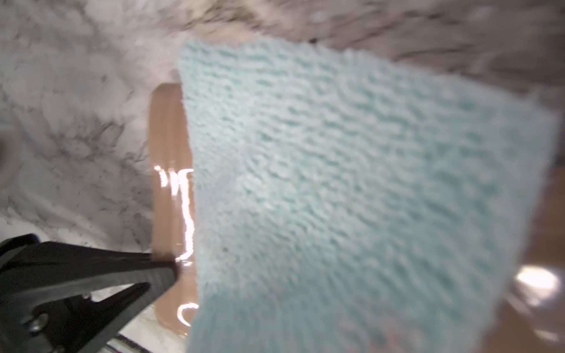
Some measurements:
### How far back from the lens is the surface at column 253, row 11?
around 110 mm

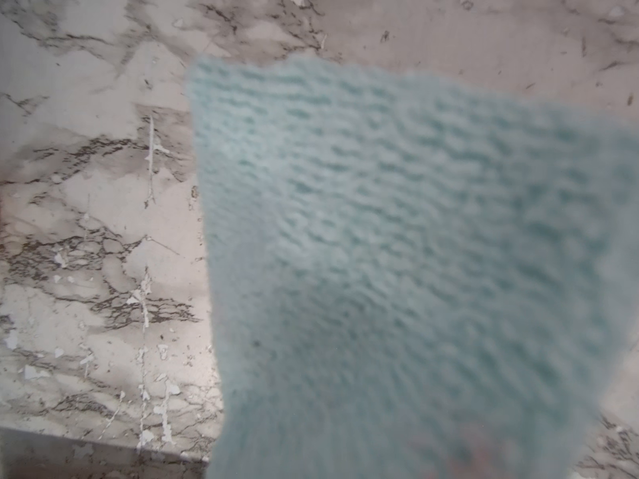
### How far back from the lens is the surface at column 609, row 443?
around 154 mm

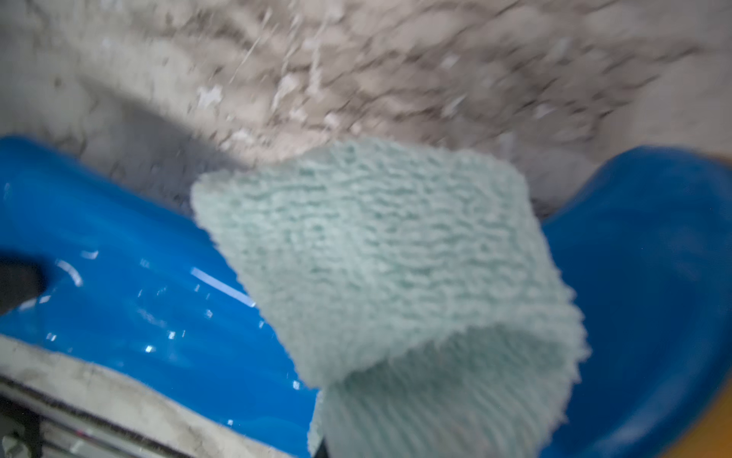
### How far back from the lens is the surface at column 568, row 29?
around 116 mm

